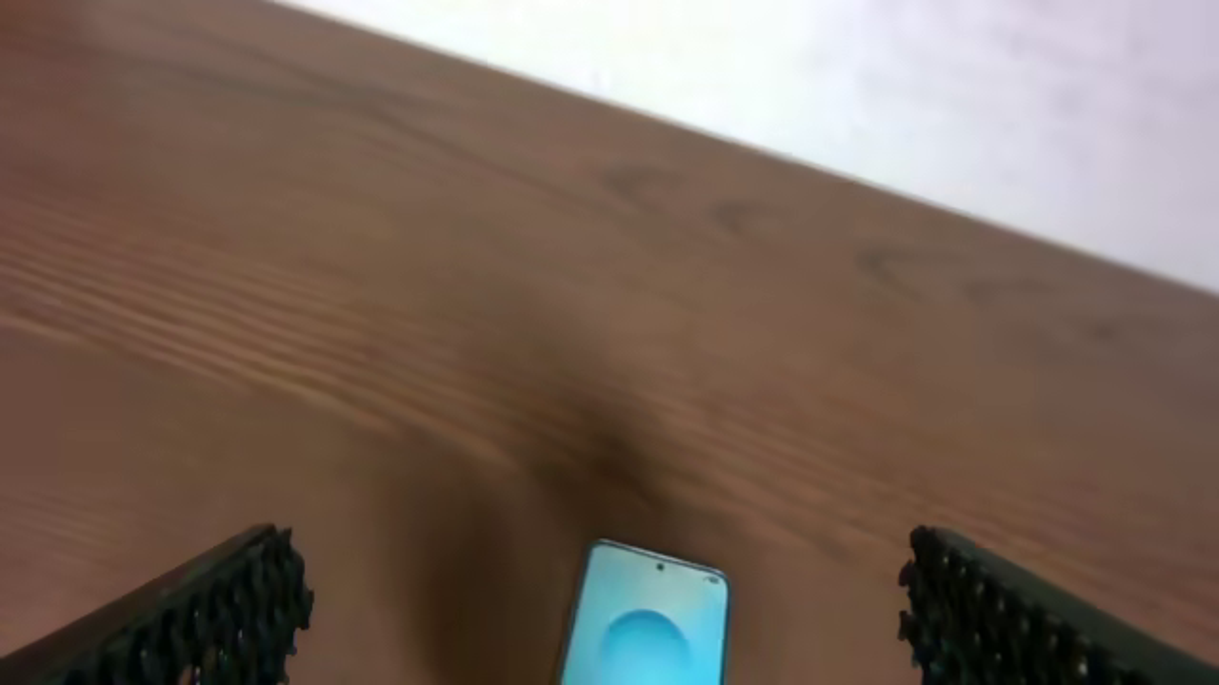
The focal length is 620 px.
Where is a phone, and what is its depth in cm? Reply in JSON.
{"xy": [650, 617], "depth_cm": 26.9}
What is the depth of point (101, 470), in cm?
26.5
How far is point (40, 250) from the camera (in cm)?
32.3
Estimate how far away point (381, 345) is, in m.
0.333
